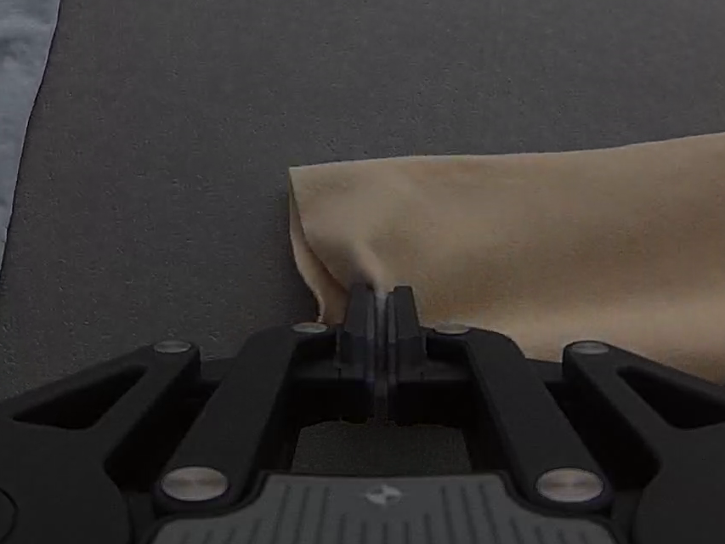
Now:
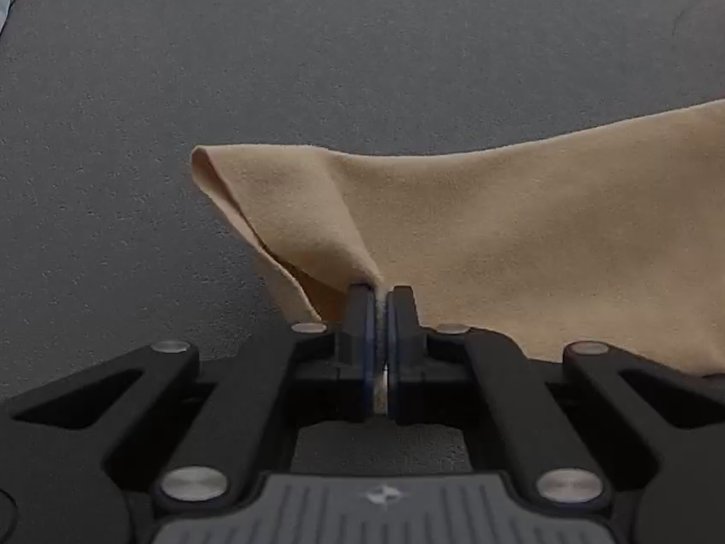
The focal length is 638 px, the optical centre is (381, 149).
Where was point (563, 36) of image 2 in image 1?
[670, 45]
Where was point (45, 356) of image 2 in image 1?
[116, 342]
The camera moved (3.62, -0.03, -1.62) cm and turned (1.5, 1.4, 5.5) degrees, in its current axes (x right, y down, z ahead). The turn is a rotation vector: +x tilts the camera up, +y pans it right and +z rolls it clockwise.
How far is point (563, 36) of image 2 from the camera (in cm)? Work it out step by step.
Match in image 1: (670, 45)
Lens distortion: too large to triangulate
Estimated depth ≈ 29.3 cm
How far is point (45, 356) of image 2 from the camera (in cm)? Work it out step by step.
Match in image 1: (116, 342)
Lens distortion: too large to triangulate
Estimated depth ≈ 18.7 cm
